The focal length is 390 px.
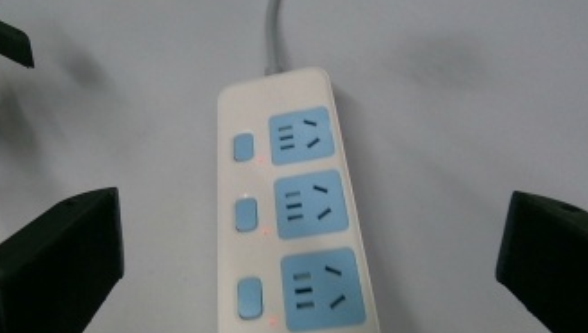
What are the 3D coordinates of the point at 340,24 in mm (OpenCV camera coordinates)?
(35, -107, 299)

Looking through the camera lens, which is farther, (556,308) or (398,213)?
(398,213)

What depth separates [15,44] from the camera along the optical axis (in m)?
0.26

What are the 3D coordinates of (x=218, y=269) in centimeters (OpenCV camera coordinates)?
(-3.7, 5.0, 18.9)

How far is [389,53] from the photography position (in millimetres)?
276

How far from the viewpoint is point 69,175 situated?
10.74 inches

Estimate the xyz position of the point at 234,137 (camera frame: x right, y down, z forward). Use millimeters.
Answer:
(-35, -17, 226)

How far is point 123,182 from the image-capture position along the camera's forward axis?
261 millimetres

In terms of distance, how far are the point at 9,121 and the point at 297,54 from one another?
0.25 meters

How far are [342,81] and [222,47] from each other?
10.6cm

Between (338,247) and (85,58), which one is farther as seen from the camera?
(85,58)

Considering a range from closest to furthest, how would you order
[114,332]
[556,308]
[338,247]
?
[556,308] < [338,247] < [114,332]

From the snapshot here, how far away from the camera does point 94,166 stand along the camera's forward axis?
10.74 inches

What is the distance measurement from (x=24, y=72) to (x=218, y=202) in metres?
0.27

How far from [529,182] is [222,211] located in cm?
16.2

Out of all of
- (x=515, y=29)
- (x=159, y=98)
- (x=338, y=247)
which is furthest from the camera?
(x=159, y=98)

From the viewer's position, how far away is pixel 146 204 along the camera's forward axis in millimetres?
248

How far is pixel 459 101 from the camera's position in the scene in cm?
24.5

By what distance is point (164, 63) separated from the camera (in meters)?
0.32

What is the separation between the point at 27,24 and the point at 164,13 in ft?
0.54

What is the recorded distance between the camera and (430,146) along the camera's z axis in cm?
23.4

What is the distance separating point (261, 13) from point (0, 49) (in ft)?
0.64

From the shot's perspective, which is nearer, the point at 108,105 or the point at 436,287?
the point at 436,287
